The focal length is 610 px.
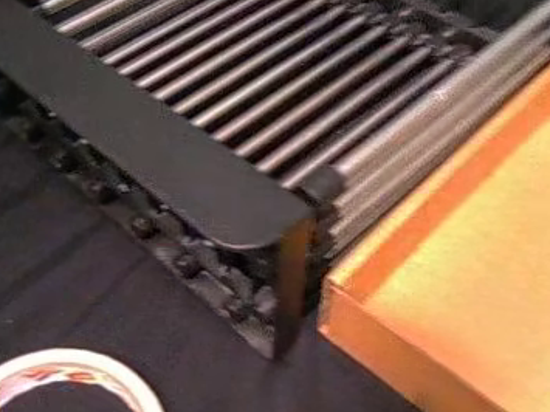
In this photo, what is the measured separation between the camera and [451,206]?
29.6 centimetres

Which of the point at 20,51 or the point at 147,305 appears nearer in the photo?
the point at 20,51

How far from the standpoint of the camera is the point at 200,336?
256 millimetres

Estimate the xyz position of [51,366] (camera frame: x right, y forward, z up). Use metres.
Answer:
(-0.091, 0.237, -0.065)

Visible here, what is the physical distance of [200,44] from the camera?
0.388 m

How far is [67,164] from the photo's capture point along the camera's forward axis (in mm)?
315

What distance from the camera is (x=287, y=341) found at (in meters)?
0.243

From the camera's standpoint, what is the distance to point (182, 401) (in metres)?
0.235

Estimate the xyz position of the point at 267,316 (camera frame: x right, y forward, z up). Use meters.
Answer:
(-0.003, 0.227, -0.042)

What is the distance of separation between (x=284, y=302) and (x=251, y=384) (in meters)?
0.046

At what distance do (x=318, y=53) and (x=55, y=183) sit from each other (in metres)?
0.170

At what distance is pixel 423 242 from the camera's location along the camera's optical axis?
289 millimetres

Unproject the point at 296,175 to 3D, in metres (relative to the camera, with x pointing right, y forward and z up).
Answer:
(0.010, 0.309, 0.014)

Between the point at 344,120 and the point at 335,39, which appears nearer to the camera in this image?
the point at 344,120

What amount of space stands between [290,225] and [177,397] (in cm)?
9.9

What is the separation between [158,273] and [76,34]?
153 millimetres

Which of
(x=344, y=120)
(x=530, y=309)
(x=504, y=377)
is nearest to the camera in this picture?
(x=504, y=377)

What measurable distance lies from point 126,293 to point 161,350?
3.5 cm

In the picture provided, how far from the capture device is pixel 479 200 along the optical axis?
0.309 m

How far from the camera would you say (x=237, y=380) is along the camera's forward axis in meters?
0.243

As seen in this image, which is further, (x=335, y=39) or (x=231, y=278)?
(x=335, y=39)

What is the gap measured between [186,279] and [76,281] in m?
0.052

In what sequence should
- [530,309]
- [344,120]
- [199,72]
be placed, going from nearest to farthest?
[530,309] < [344,120] < [199,72]
